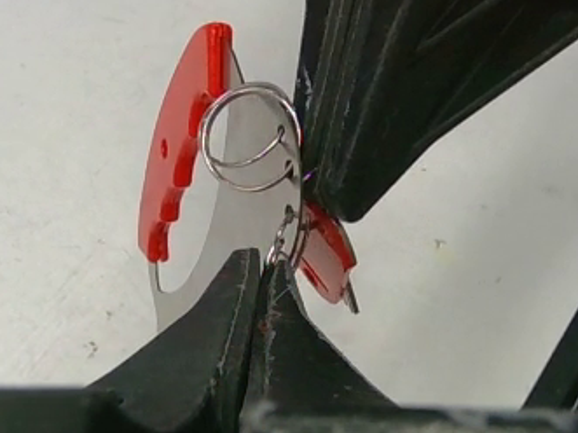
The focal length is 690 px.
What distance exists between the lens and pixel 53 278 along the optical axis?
51.4 centimetres

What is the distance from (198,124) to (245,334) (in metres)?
0.098

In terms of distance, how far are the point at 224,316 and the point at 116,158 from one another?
1.534ft

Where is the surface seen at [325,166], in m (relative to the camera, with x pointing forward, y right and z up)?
(0.145, 0.008, 0.011)

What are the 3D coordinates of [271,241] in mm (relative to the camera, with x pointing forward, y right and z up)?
(159, -4, -6)

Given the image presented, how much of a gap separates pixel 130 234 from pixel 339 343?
0.178 meters

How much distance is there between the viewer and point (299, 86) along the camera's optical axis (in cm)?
15.2

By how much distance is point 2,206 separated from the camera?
538mm

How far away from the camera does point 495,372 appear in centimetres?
47.8

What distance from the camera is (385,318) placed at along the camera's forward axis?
1.624ft

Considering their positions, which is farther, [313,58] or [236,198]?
[236,198]

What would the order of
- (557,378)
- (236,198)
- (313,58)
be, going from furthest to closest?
1. (557,378)
2. (236,198)
3. (313,58)

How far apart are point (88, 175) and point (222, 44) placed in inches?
15.61

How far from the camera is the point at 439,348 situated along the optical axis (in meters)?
0.486

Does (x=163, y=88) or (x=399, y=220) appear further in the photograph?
(x=163, y=88)

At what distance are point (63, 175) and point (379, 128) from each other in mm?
453

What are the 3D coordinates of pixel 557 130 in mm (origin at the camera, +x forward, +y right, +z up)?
(551, 216, 70)

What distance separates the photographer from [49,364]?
1.604ft

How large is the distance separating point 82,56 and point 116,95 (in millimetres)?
53

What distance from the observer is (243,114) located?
6.41 inches

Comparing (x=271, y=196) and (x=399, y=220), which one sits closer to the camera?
(x=271, y=196)

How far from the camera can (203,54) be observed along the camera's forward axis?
18.1cm

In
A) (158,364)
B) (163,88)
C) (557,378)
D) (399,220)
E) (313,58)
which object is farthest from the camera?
(163,88)
